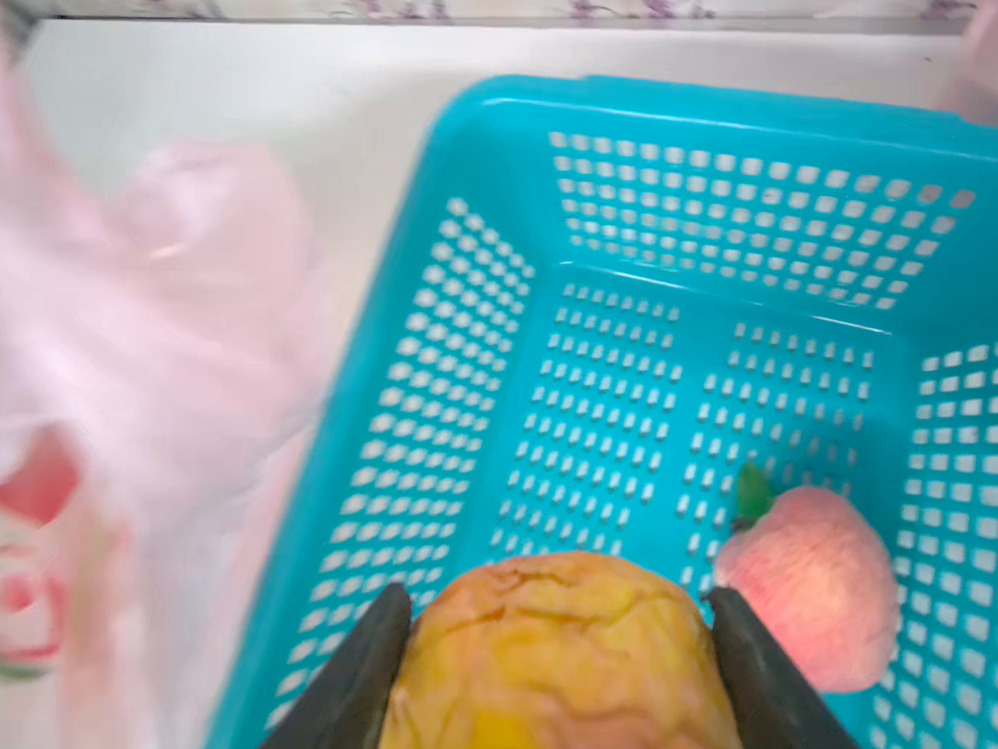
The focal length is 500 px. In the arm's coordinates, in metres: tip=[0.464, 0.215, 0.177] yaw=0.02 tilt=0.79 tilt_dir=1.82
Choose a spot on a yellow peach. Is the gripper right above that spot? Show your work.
Yellow peach: at (564, 659)
Spot straight below the gripper: (560, 616)
Offset right in the image ≈ 0.006 m
Offset up in the image ≈ 0.000 m
Image right, in the arm's axes = (cos(yaw), sin(yaw)) = (cos(0.02), sin(0.02)) = (1.000, 0.020)
Image up, in the arm's axes = (-sin(yaw), cos(yaw)) = (-0.020, 1.000)
Move = offset right × image right + offset up × image up = 0.006 × (1.000, 0.020) + 0.000 × (-0.020, 1.000) = (0.006, 0.000) m
Goal = tip + move = (0.464, 0.215) + (0.006, 0.000) = (0.470, 0.215) m
Length of the move = √(0.006² + 0.000²) = 0.006 m
Lined up (within 0.02 m)? 0.006 < 0.02, so yes
